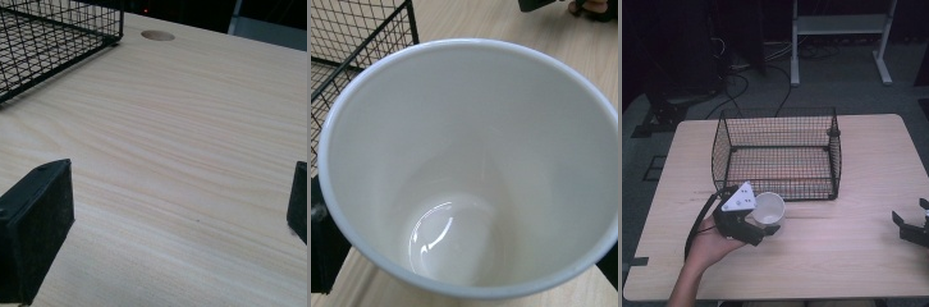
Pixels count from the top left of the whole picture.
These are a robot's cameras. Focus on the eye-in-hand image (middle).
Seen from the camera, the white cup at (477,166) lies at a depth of 117 millimetres.
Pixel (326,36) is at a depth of 394 millimetres.
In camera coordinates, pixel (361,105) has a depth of 66 millimetres.
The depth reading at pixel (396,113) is 80 millimetres.
